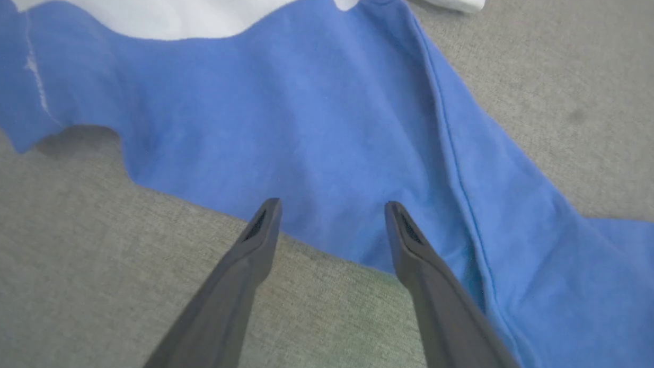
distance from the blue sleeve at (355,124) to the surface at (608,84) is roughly 18 cm
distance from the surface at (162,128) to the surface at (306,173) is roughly 7 cm
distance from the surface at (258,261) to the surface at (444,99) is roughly 10 cm
